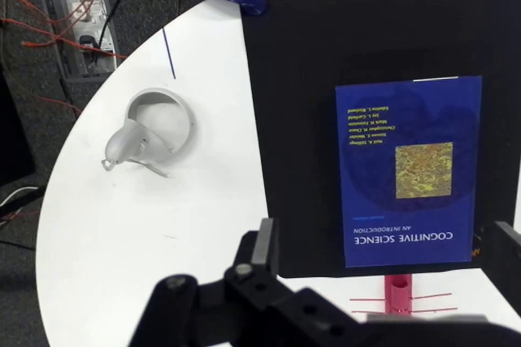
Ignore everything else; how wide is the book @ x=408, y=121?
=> 0.179 m
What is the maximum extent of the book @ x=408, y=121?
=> 0.258 m
